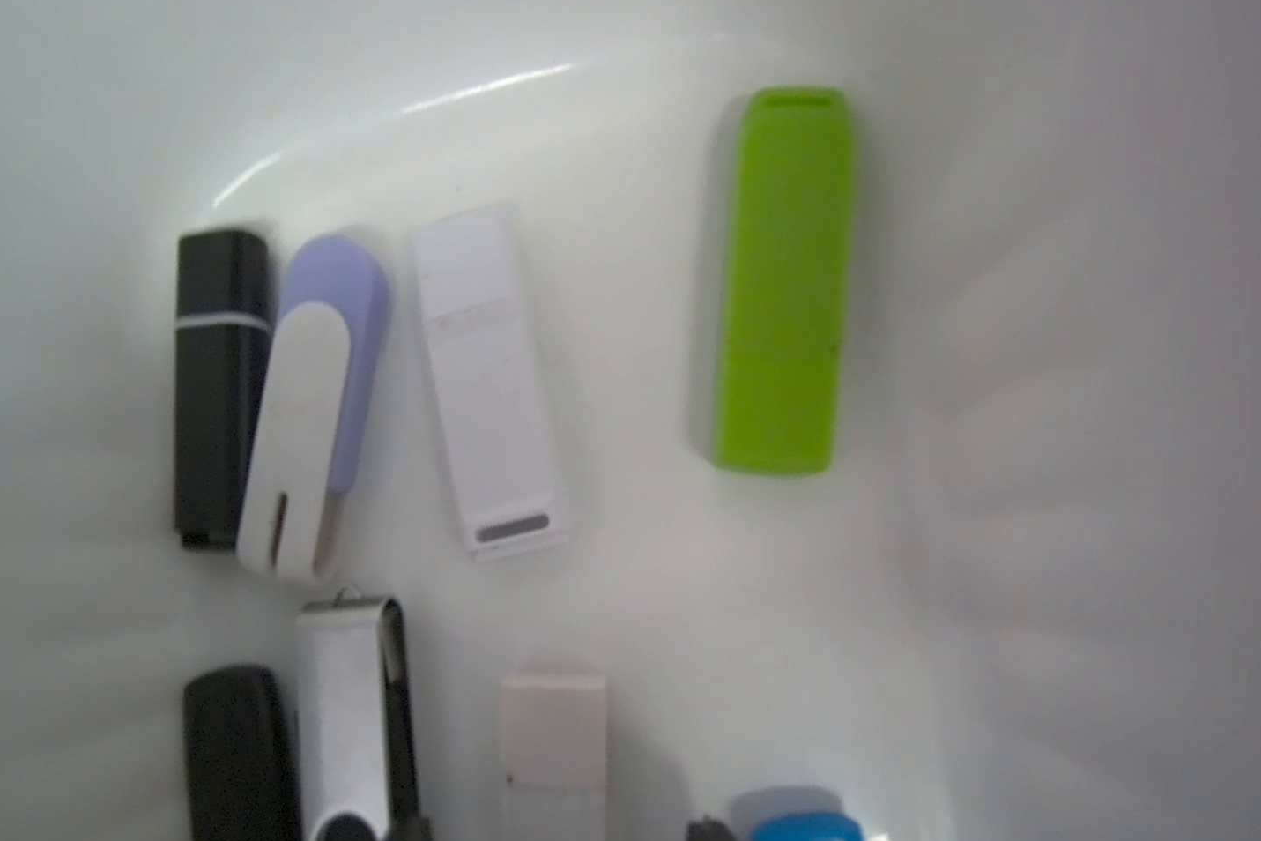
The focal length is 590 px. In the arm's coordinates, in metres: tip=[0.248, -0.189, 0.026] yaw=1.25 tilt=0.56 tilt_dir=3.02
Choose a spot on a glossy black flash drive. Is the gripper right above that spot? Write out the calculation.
Glossy black flash drive: at (241, 786)
Where the gripper would land: (568, 798)
Gap right in the image ≈ -0.060 m
Gap up in the image ≈ -0.001 m
Image right, in the arm's axes = (cos(yaw), sin(yaw)) = (cos(1.25), sin(1.25)) = (0.315, 0.949)
Image up, in the arm's axes = (-sin(yaw), cos(yaw)) = (-0.949, 0.315)
Move = gap right · image right + gap up · image up = -0.060 · (0.315, 0.949) + (-0.001) · (-0.949, 0.315) = (-0.018, -0.057) m
Goal = tip + move = (0.248, -0.189) + (-0.018, -0.057) = (0.230, -0.246) m
Distance to move = √((-0.018)² + (-0.057)²) = 0.060 m
Lined up (within 0.02 m)? 0.060 ≥ 0.02, so no
